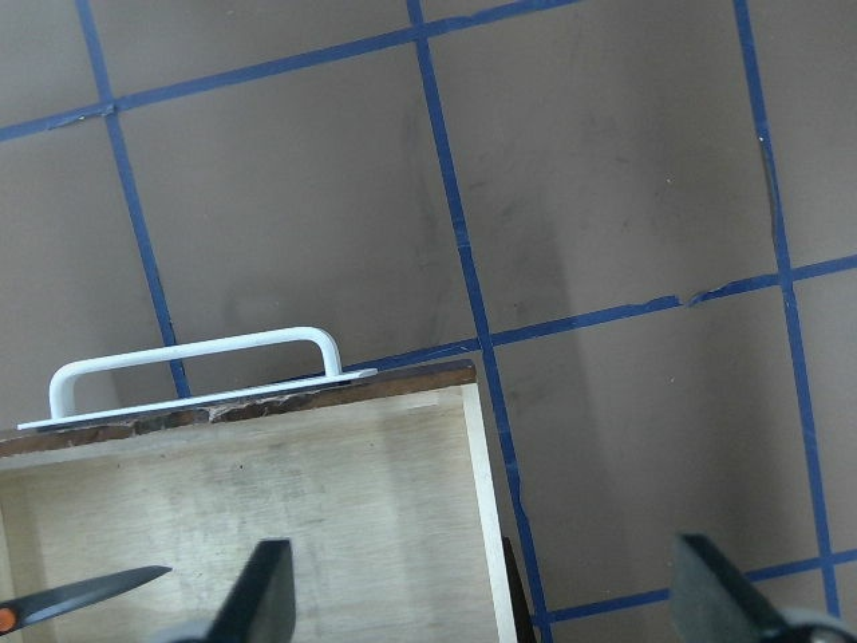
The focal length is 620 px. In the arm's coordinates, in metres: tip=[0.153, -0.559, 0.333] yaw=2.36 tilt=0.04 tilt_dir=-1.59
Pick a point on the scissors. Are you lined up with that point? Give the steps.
Scissors: at (111, 586)
Going straight down, the gripper lands at: (463, 410)
Error right in the picture ≈ -0.173 m
Error up in the picture ≈ -0.076 m
Picture right, in the arm's axes = (cos(yaw), sin(yaw)) = (cos(2.36), sin(2.36)) = (-0.710, 0.704)
Picture up, in the arm's axes = (-sin(yaw), cos(yaw)) = (-0.704, -0.710)
Move = error right × picture right + error up × picture up = -0.173 × (-0.710, 0.704) + (-0.076) × (-0.704, -0.710) = (0.176, -0.068) m
New position = tip + move = (0.153, -0.559) + (0.176, -0.068) = (0.329, -0.627) m
Distance to move = √(0.176² + (-0.068)²) = 0.189 m
Lined up (within 0.02 m)? 0.189 ≥ 0.02, so no
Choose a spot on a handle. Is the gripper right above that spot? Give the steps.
Handle: at (60, 394)
Going straight down, the gripper lands at: (463, 410)
Error right in the picture ≈ -0.221 m
Error up in the picture ≈ 0.011 m
Picture right, in the arm's axes = (cos(yaw), sin(yaw)) = (cos(2.36), sin(2.36)) = (-0.710, 0.704)
Picture up, in the arm's axes = (-sin(yaw), cos(yaw)) = (-0.704, -0.710)
Move = error right × picture right + error up × picture up = -0.221 × (-0.710, 0.704) + 0.011 × (-0.704, -0.710) = (0.149, -0.163) m
New position = tip + move = (0.153, -0.559) + (0.149, -0.163) = (0.302, -0.722) m
Distance to move = √(0.149² + (-0.163)²) = 0.221 m
Lined up (within 0.02 m)? 0.221 ≥ 0.02, so no
